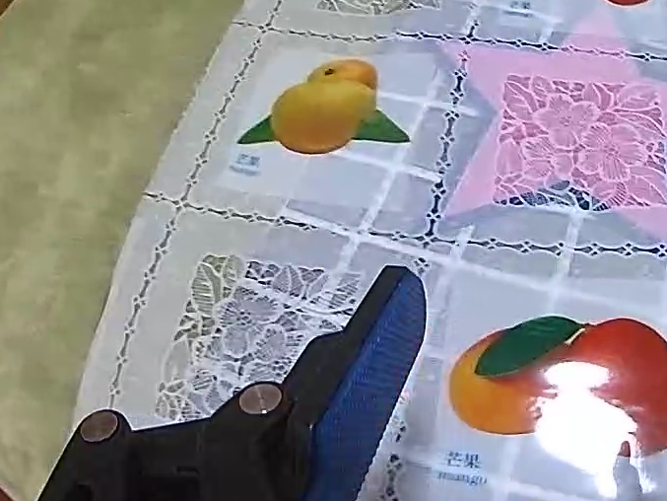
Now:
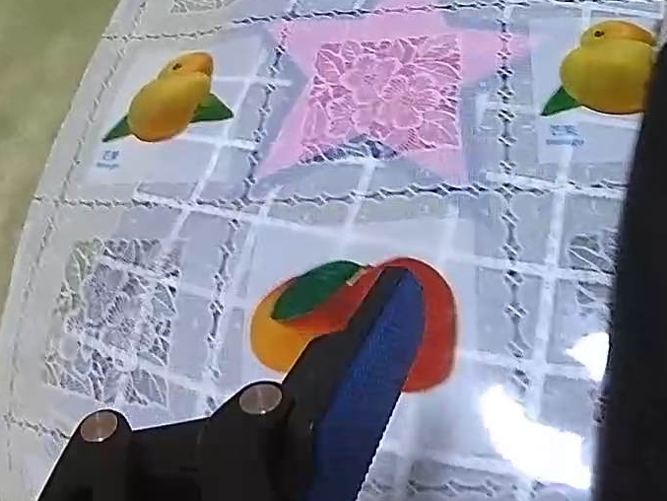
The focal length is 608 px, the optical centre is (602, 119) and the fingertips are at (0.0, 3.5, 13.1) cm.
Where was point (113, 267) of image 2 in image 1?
[261, 294]
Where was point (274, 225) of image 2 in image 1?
[472, 270]
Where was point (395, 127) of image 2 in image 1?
[601, 178]
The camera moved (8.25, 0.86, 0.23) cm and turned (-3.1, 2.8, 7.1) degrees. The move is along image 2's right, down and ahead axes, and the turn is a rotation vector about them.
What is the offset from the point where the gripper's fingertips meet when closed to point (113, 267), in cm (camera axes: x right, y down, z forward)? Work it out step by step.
In image 1: (261, 294)
Lens distortion: too large to triangulate
Depth by eye ≈ 20.1 cm
Right of the camera ≈ -21.9 cm
Down from the camera ≈ 6.6 cm
Offset = (right, down, depth) - fingertips = (-21.9, 6.6, 20.1) - (0.0, 3.5, 13.1) = (-21.9, 3.1, 7.0) cm
Between the fingers? no
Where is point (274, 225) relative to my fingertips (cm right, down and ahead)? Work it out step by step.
In image 1: (472, 270)
Lens distortion: too large to triangulate
Depth by eye ≈ 22.7 cm
Right of the camera ≈ -13.8 cm
Down from the camera ≈ 4.5 cm
Offset = (right, down, depth) - fingertips = (-13.8, 4.5, 22.7) - (0.0, 3.5, 13.1) = (-13.8, 1.0, 9.6) cm
Between the fingers? no
